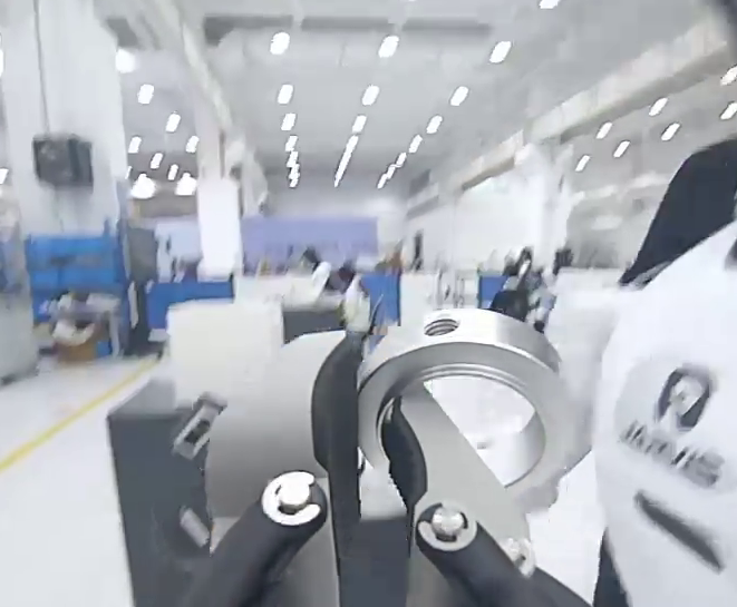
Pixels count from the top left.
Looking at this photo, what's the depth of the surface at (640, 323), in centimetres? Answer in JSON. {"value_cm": 33.7}
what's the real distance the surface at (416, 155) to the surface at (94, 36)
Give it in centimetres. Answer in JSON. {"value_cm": 442.7}
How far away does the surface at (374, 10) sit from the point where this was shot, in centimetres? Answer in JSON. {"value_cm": 694.5}
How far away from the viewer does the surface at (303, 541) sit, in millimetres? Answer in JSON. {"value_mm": 81}
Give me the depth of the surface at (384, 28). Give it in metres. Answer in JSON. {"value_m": 7.459}
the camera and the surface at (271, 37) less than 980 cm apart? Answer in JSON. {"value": true}
